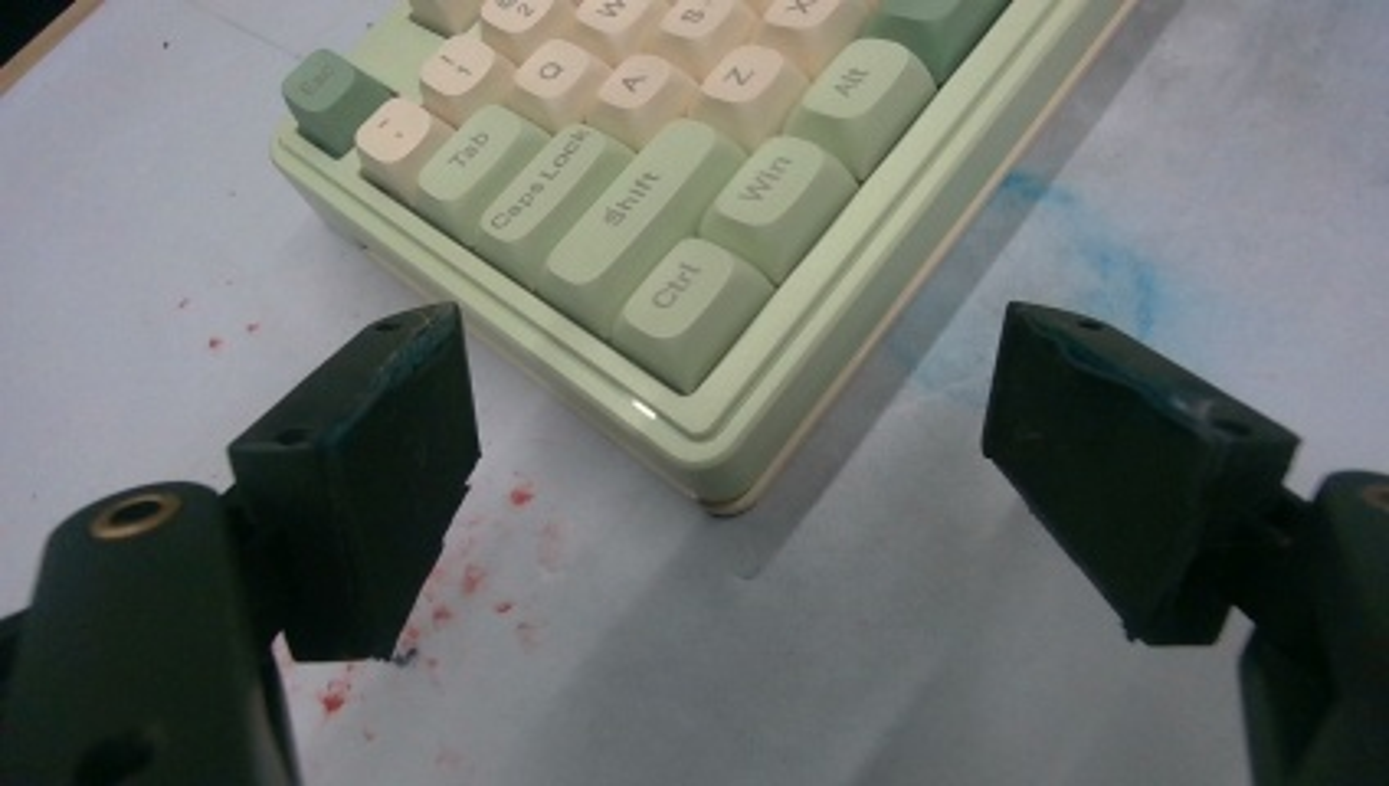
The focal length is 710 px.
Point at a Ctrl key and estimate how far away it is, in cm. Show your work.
Pixel: (702, 296)
Opposite edges: (645, 365), (734, 256)
Span in the image = sqrt((734 - 645)**2 + (365 - 256)**2) = 141 px
Physical span ~ 2.2 cm
Distance = focal length * physical span / span in the image = 710 * 2.2 / 141 = 11.1 cm
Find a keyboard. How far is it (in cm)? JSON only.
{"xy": [683, 178], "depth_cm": 11.9}
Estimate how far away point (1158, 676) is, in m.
0.095
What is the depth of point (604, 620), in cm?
12.2
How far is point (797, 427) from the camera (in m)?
0.120
